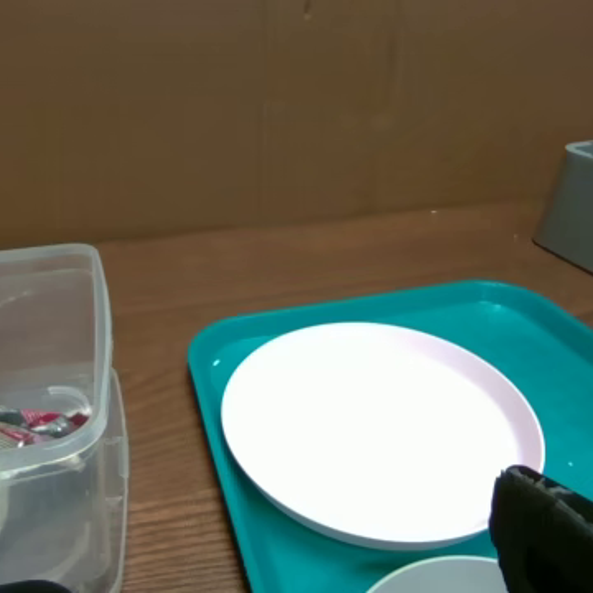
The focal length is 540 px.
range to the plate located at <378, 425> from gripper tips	26 cm
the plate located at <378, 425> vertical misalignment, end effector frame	down by 15 cm
